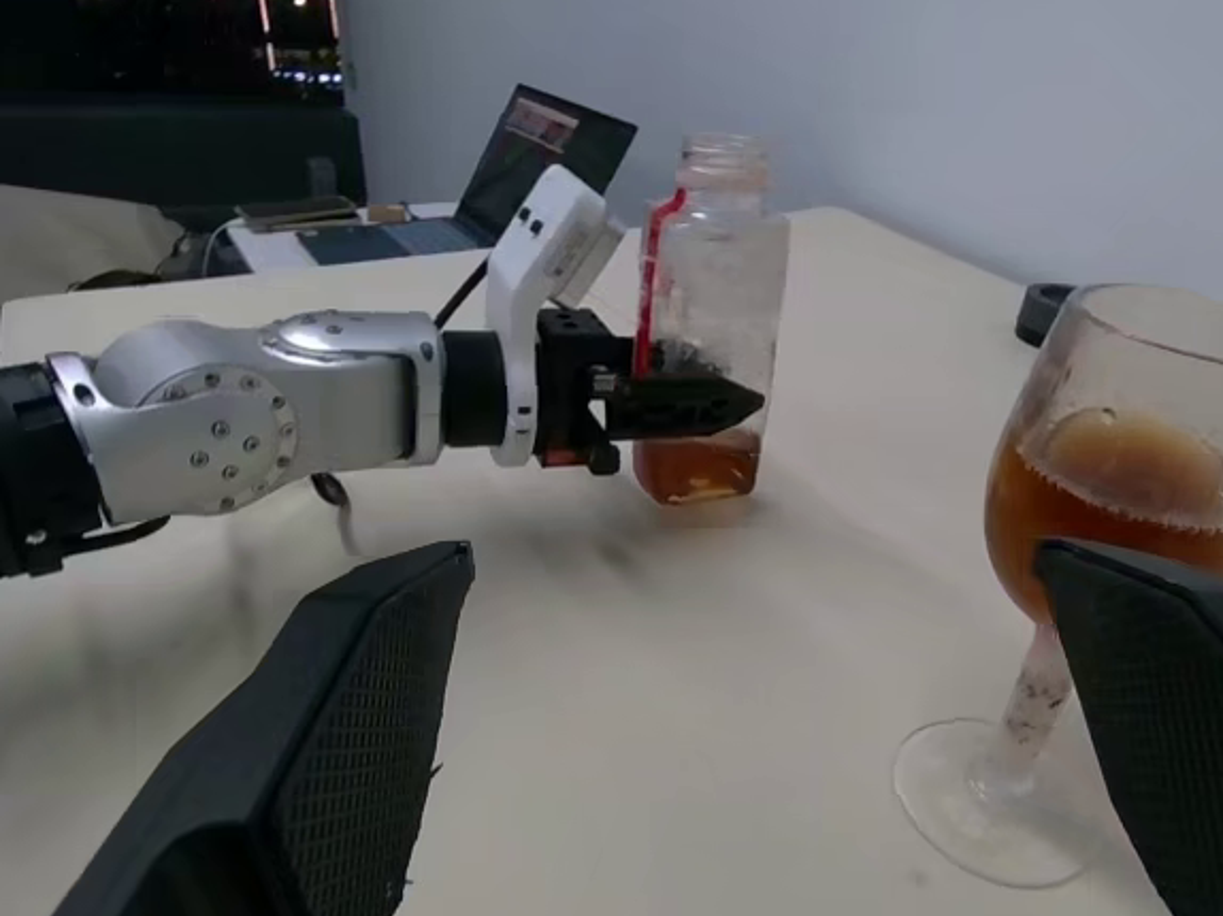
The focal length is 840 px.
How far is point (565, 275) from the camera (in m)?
0.309
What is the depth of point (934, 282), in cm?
72.9
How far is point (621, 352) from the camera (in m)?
0.339
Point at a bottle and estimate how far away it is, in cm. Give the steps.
Pixel: (712, 273)
Endpoints: (699, 499), (723, 134)
Size in the image = sqrt((723 - 699)^2 + (499 - 134)^2) = 366 px
Actual size: about 15.6 cm
Distance = focal length * actual size / size in the image = 840 * 15.6 / 366 = 35.8 cm
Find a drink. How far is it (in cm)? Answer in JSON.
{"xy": [1115, 478], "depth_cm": 19.6}
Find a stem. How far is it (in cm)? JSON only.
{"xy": [1045, 684], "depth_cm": 25.3}
